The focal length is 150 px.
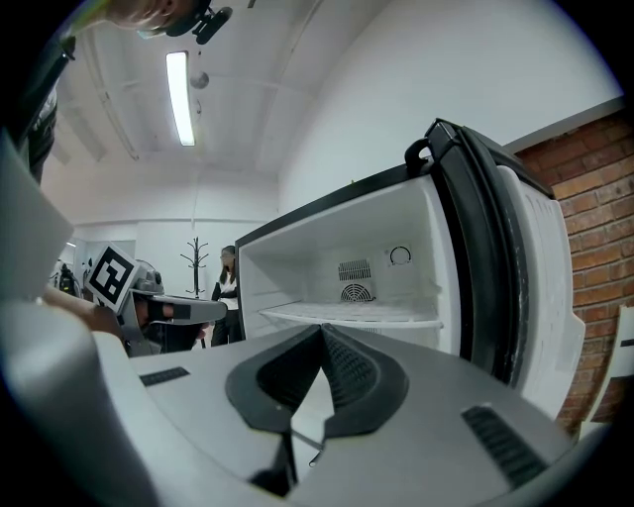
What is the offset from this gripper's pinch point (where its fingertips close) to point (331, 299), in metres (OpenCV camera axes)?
(0.040, 0.079, 0.295)

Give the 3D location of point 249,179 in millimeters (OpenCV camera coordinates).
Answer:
(-1303, -1336, 2483)

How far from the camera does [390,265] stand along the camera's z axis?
31.6cm

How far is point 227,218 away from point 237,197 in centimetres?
42.2

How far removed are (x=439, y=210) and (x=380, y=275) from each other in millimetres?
240

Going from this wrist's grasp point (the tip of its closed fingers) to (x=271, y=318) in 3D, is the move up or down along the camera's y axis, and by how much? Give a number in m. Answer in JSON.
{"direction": "down", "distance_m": 0.115}

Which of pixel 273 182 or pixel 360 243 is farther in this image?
pixel 273 182

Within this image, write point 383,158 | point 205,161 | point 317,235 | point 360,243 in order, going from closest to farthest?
point 317,235 < point 360,243 < point 383,158 < point 205,161

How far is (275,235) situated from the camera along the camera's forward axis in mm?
243

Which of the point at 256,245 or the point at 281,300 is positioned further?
the point at 281,300

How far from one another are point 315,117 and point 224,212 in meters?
1.949

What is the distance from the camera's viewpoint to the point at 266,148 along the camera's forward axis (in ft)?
6.771

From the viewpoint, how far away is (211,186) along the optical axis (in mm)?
2137

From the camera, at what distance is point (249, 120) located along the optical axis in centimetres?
154.1

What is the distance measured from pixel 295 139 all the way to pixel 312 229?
2259 millimetres

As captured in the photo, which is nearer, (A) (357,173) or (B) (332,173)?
(A) (357,173)

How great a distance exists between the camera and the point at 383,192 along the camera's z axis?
14.2cm

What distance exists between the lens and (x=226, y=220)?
7.226ft

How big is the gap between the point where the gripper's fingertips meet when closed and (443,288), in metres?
0.125

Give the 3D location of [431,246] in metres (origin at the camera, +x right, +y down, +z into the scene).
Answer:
(0.116, -0.006, 0.134)

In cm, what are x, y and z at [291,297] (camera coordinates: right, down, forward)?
(-8.0, 13.3, 41.8)

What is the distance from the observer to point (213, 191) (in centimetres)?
214.6

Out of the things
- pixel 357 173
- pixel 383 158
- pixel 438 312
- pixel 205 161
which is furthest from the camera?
pixel 205 161

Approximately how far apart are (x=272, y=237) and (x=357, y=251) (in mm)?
210

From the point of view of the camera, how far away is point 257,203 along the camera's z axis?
2.496 meters

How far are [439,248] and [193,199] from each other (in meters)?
2.972

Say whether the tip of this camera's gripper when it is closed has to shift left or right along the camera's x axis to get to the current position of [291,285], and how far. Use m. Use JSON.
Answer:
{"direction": "left", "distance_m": 0.073}
